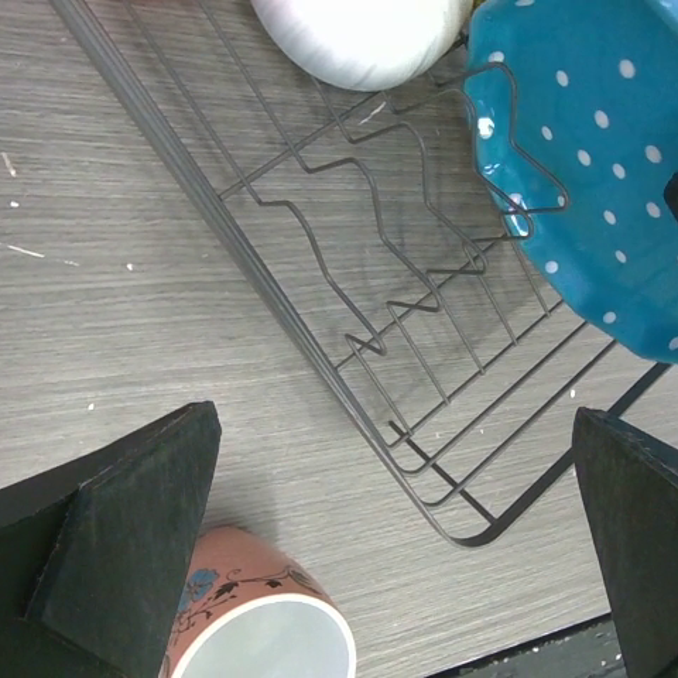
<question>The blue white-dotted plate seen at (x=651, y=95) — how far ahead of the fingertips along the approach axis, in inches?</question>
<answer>Measured along the approach axis, the fingertips are short of the blue white-dotted plate seen at (x=651, y=95) by 5.5 in.</answer>
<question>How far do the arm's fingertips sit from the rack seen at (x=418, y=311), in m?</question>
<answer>The gap between the jaw tips and the rack seen at (x=418, y=311) is about 0.235 m.</answer>
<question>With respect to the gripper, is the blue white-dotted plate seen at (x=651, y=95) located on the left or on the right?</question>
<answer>With respect to the fingers, the blue white-dotted plate seen at (x=651, y=95) is located on the right.</answer>
